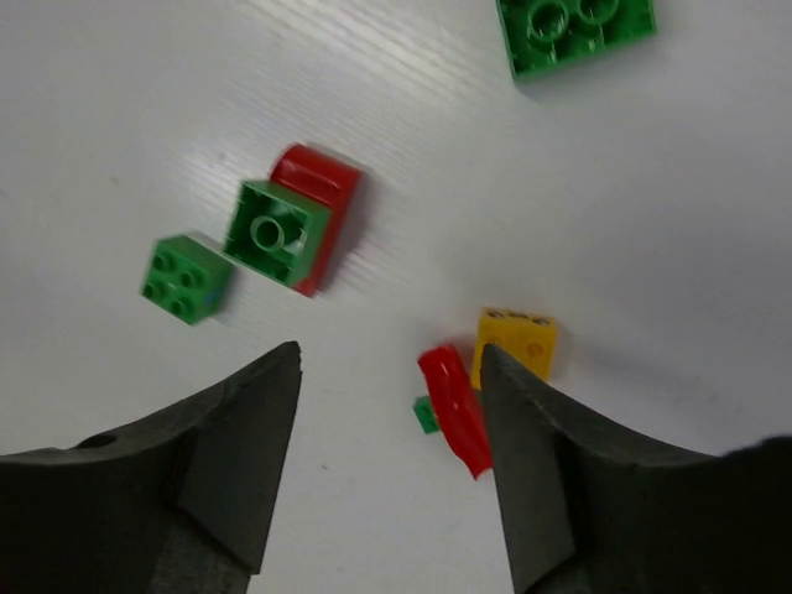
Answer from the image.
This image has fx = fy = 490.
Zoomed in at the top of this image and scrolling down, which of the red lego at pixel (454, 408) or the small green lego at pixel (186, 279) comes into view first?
The small green lego.
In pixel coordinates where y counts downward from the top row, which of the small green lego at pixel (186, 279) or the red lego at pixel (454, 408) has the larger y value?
The red lego.
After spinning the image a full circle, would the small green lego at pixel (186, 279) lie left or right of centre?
Left.
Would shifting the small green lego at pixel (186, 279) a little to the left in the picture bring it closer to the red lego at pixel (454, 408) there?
No.
